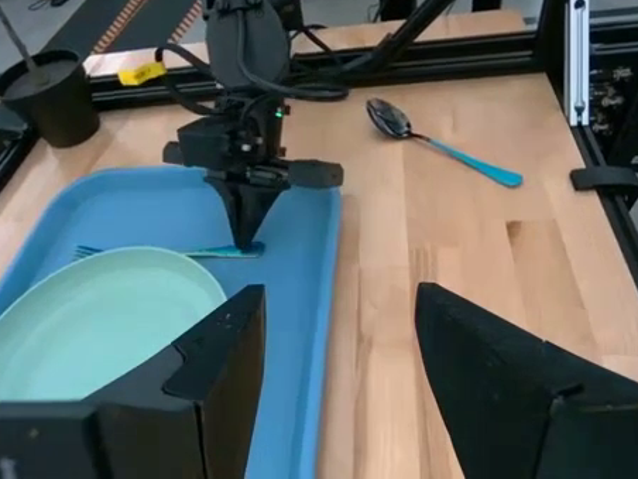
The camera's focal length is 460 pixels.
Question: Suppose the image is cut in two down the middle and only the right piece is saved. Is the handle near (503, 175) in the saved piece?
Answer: yes

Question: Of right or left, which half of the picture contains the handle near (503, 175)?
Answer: right

